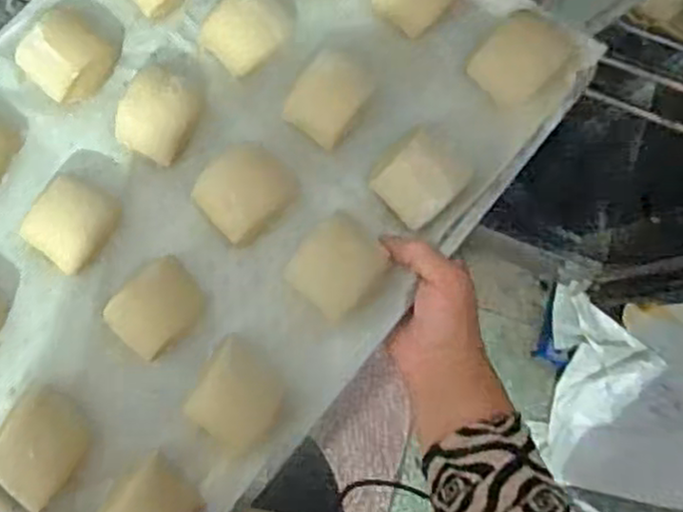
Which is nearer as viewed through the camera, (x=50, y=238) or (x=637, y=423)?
(x=50, y=238)

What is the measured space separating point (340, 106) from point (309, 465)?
29.02 inches

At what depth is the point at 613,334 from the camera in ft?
4.994

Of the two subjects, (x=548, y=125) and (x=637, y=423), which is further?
(x=637, y=423)

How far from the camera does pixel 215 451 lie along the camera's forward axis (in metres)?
0.513

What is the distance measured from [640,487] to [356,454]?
57.8cm

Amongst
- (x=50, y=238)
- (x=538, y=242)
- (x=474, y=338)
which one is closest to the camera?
(x=50, y=238)

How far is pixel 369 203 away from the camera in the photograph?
558mm

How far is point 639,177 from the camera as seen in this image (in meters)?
1.383

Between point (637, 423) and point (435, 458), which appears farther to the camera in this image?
point (637, 423)

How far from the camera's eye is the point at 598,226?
1466 millimetres

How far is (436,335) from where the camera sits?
1.759 ft

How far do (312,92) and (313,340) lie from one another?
0.643ft

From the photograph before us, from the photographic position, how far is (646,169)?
137.1 centimetres

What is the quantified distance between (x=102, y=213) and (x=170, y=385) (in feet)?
0.488

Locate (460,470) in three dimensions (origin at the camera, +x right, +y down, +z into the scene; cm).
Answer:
(7.3, 14.4, 50.4)

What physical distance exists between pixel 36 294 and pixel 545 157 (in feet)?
3.991

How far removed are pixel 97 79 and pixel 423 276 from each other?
30.0 centimetres

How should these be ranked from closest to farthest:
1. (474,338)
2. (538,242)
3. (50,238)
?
(50,238) < (474,338) < (538,242)

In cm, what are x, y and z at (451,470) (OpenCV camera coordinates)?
(6.7, 14.5, 50.8)

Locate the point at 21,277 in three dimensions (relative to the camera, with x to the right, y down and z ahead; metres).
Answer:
(-0.251, 0.018, 0.492)

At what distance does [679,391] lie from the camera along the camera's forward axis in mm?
1606

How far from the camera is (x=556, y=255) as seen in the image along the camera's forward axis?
1.542 m
